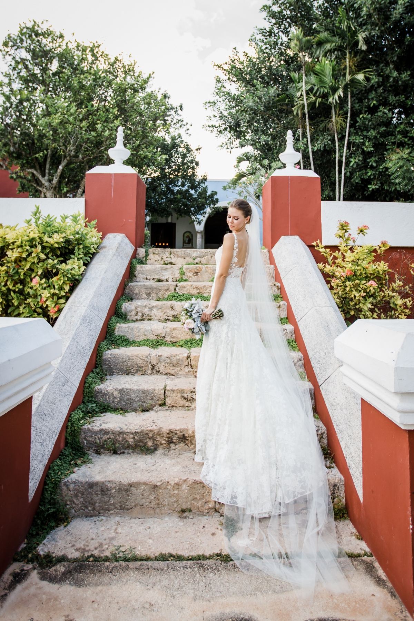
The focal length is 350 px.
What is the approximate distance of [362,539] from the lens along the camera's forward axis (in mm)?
1831

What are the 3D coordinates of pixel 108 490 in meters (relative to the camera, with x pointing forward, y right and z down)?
(2.01, -0.56, 1.02)

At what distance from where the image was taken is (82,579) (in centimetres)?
160

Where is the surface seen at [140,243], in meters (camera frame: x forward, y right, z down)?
(4.88, -0.92, -0.92)

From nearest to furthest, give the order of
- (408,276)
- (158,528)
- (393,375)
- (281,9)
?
(393,375) < (158,528) < (408,276) < (281,9)

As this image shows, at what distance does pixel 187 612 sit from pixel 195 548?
328mm

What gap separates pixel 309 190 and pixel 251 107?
7901mm

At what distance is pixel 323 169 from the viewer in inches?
418

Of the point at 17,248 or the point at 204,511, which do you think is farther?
the point at 17,248

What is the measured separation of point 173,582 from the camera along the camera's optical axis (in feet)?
5.22

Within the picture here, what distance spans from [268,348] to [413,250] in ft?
9.90

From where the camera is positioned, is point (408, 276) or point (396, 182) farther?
point (396, 182)

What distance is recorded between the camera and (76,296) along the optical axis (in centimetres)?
307

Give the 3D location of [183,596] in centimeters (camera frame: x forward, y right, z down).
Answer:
(152, -10, 123)

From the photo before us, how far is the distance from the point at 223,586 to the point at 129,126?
42.6 ft

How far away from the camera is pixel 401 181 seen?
8.09 meters

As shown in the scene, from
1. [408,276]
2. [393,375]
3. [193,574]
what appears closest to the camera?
[393,375]

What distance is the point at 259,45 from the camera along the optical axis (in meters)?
10.8

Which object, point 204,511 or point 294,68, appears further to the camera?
point 294,68

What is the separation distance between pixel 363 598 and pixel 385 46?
38.0 feet

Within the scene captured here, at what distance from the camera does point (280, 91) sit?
35.2ft

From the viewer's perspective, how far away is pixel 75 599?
1495mm

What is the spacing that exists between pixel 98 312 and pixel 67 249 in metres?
0.85
